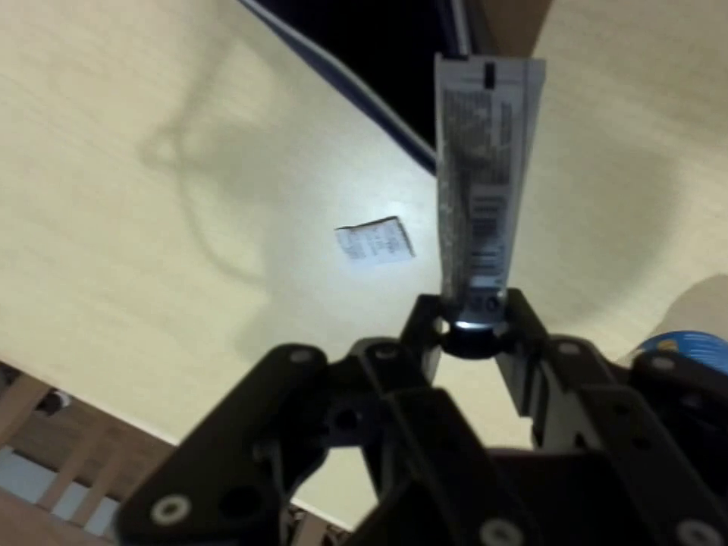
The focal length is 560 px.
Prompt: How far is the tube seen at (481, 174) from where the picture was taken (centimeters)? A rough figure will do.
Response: Maybe 14 cm.

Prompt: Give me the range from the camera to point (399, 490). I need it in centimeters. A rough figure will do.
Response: That's 9 cm.

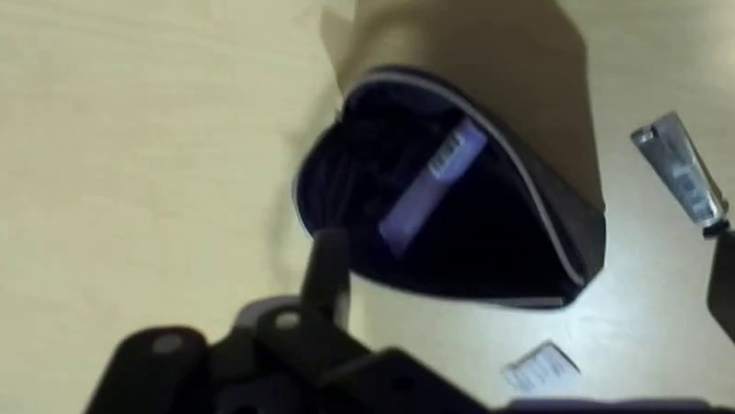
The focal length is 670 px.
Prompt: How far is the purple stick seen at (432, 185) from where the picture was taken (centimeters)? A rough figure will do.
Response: Maybe 40 cm.

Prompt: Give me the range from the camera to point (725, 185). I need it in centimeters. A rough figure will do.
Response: That's 40 cm.

